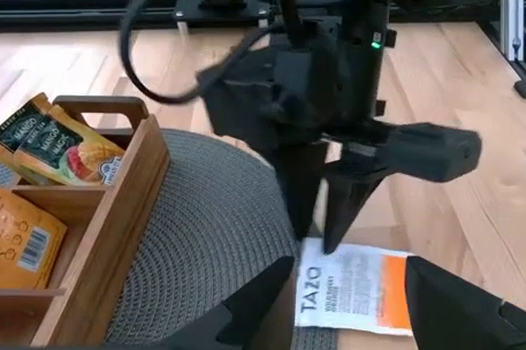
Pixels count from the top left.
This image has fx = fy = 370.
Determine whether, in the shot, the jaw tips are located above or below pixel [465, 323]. above
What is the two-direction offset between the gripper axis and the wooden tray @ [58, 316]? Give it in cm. left 14.5; down 6.1
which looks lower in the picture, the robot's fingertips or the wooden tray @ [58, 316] the wooden tray @ [58, 316]
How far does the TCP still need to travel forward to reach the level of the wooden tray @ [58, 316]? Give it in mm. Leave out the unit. 64
